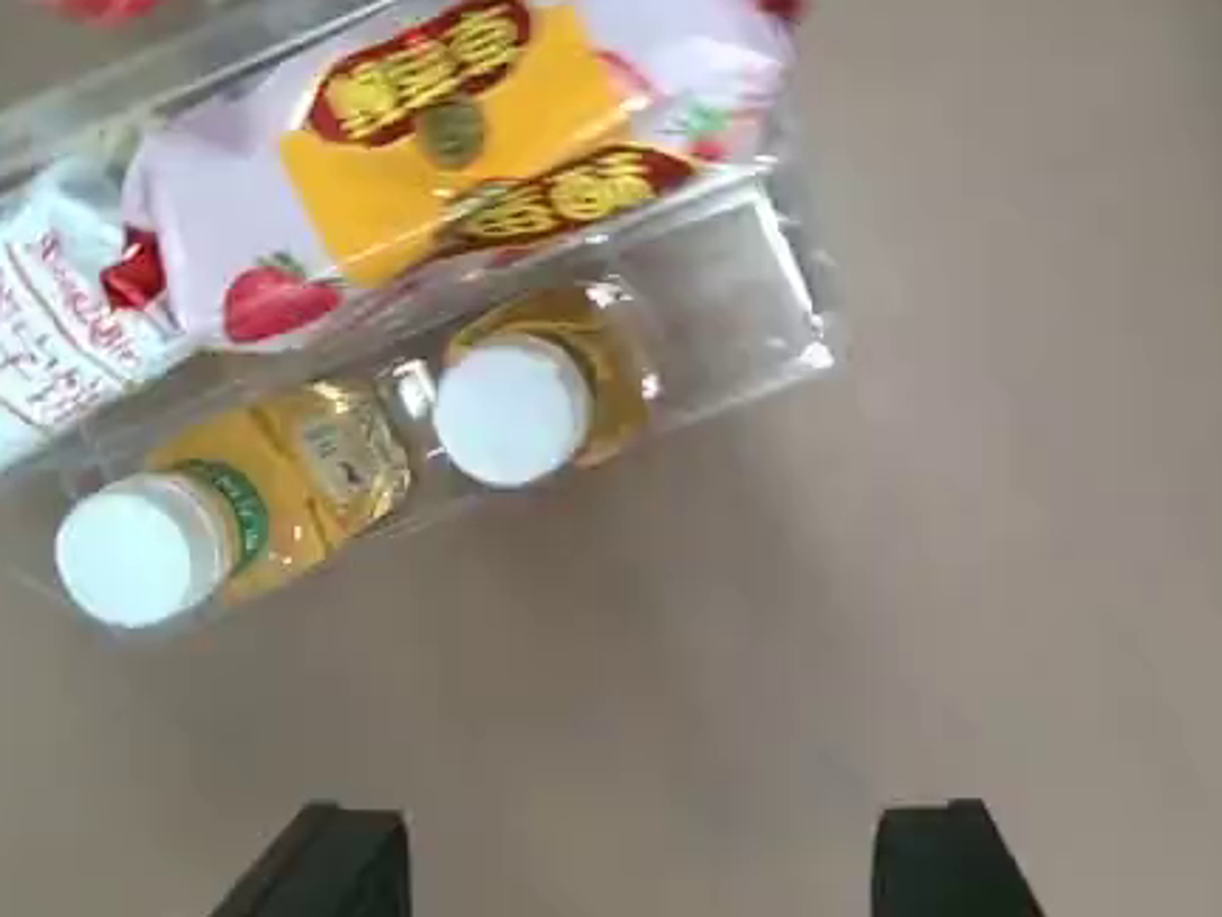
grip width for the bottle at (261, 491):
5.7 centimetres
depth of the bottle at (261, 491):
34.2 centimetres
